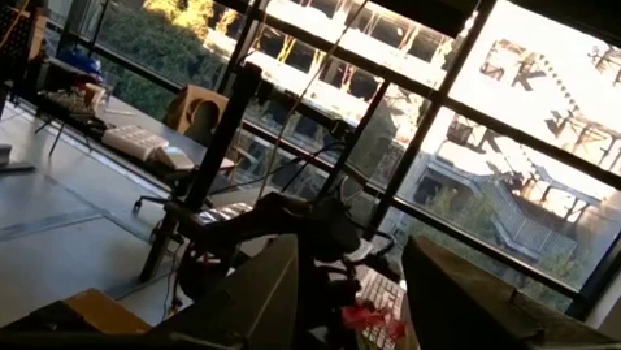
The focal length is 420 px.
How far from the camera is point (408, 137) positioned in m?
3.351

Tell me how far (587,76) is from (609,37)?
11.82 inches

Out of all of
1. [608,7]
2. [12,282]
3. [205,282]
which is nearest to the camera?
[205,282]

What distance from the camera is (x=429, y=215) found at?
133.69 inches

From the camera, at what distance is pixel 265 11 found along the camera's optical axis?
342.6 cm

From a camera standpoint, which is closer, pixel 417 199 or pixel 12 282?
pixel 12 282

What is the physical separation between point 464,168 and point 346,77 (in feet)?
3.865

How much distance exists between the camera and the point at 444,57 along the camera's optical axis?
321.4cm

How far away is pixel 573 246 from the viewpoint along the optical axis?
322.8cm

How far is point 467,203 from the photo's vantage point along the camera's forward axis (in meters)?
3.337

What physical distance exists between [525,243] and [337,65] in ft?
6.736

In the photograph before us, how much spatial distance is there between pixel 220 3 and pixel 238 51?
1.358 feet

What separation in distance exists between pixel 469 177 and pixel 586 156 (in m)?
0.829

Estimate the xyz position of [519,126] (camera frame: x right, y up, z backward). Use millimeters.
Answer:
(1557, 359, -3152)

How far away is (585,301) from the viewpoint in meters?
3.179

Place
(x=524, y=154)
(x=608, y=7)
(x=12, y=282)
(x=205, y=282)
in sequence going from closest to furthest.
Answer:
1. (x=205, y=282)
2. (x=12, y=282)
3. (x=608, y=7)
4. (x=524, y=154)

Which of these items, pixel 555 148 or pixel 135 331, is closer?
pixel 135 331

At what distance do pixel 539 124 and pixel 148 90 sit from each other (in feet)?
10.479

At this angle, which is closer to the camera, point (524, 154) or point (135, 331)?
point (135, 331)

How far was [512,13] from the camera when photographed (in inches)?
119.19

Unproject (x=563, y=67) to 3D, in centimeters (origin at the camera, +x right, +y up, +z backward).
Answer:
(181.0, 77.3, -302.3)

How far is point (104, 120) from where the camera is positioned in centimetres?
224.8

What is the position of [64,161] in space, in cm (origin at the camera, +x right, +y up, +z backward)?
(-217.7, 11.5, -368.5)
